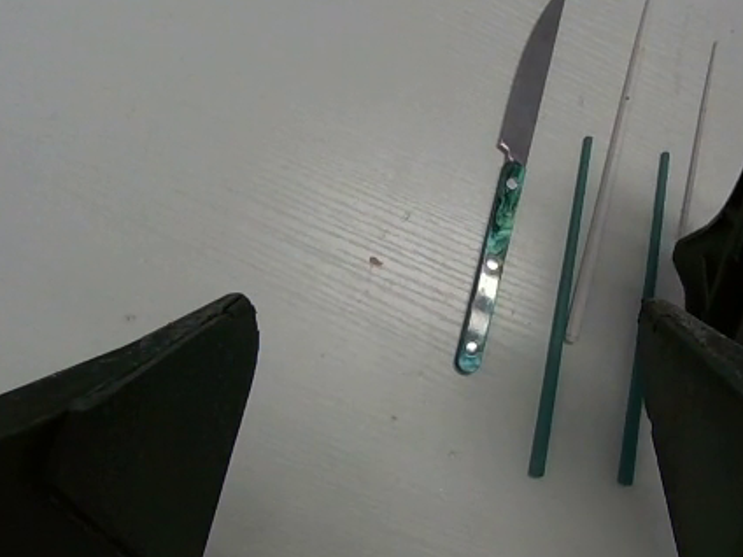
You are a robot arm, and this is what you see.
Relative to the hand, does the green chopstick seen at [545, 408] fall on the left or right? right
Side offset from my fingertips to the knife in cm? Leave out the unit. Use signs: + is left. -2.9
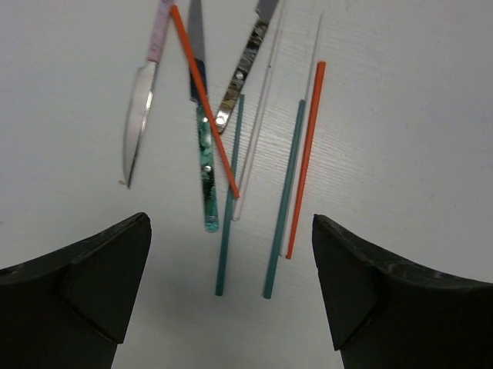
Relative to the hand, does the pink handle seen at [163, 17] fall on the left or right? left
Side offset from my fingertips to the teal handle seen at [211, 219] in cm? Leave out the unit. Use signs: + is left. +2.2
